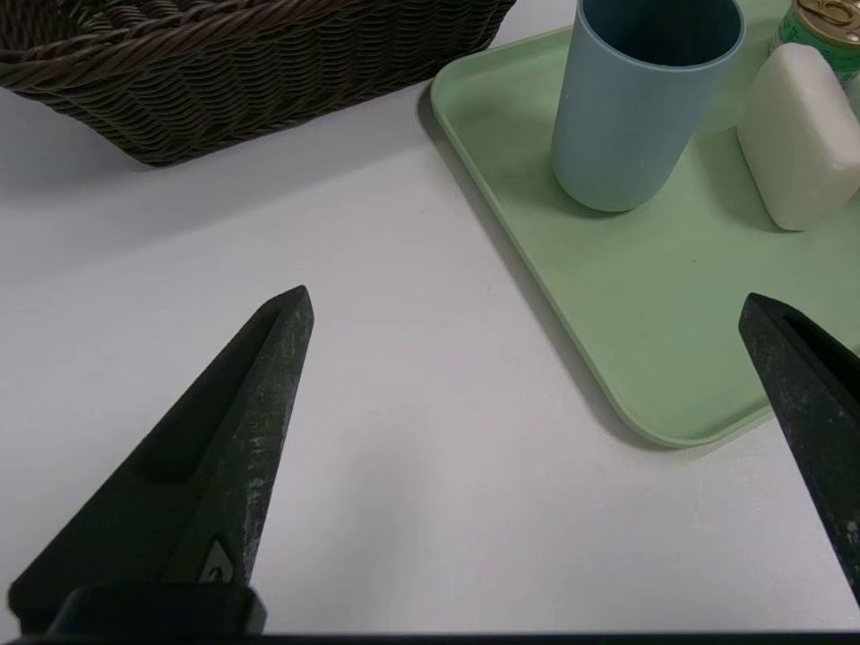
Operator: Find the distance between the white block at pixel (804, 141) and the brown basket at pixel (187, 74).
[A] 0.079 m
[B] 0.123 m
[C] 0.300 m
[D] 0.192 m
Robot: [C] 0.300 m
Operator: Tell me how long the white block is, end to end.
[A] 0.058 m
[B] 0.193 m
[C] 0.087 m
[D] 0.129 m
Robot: [C] 0.087 m
